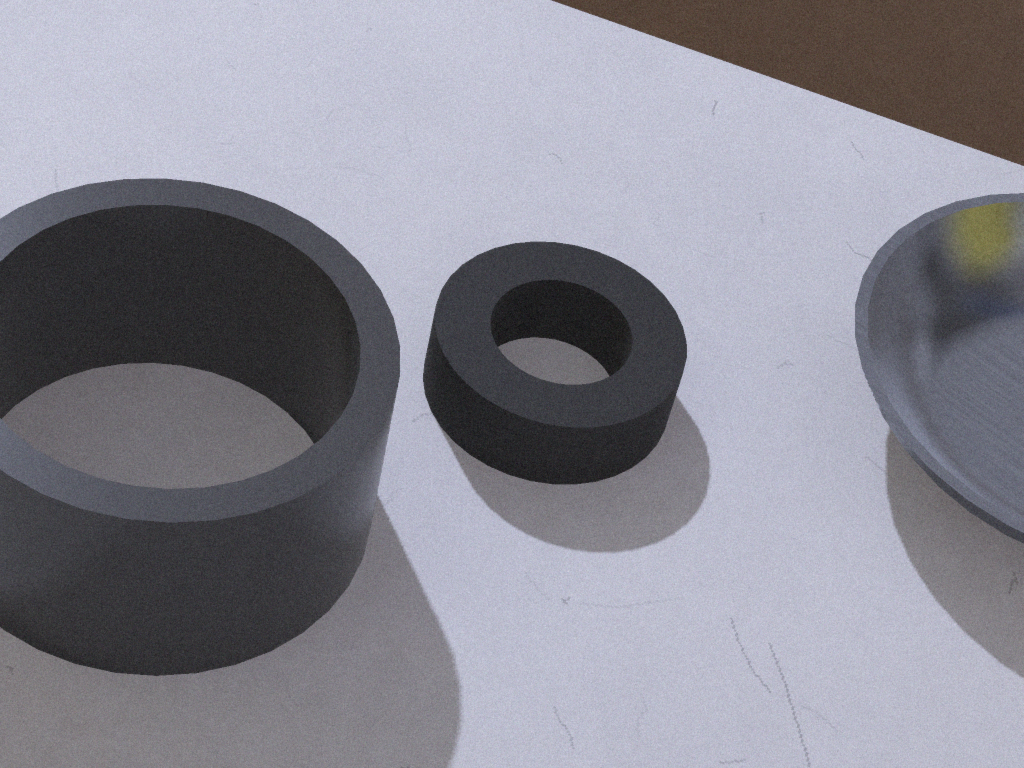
From the viewpoint of this photo, point (x=196, y=154) is 56.3 cm away.
Between point (x=375, y=329) and point (x=542, y=169), the more distant from the lens is point (x=542, y=169).
From the look of it, point (x=910, y=715) is 48.3 cm from the camera.
Between point (x=987, y=367) and point (x=207, y=650), the one more in the foreground is point (x=207, y=650).
Point (x=160, y=349) sits 51.2 cm from the camera.
The Euclidean distance from point (x=196, y=154) to point (x=160, y=349) measures 7.0 cm.
